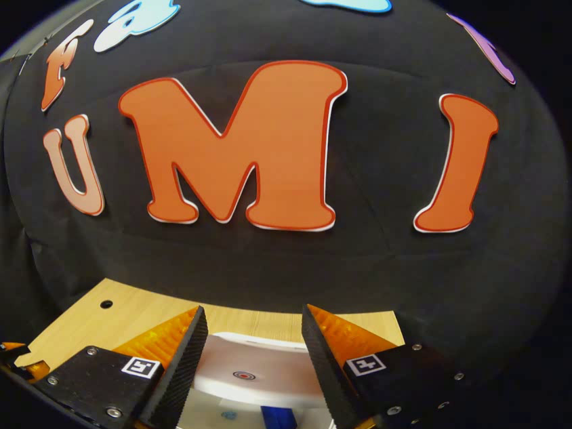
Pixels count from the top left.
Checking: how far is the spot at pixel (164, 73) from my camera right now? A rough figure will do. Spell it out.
eight inches
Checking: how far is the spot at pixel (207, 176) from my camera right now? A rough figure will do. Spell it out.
eleven inches
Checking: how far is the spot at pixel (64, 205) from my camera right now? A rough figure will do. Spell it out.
fourteen inches
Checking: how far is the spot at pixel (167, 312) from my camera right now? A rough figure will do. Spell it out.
eighteen inches
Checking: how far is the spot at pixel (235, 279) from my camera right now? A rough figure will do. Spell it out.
sixteen inches
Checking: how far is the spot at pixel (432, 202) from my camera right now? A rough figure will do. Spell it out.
eleven inches
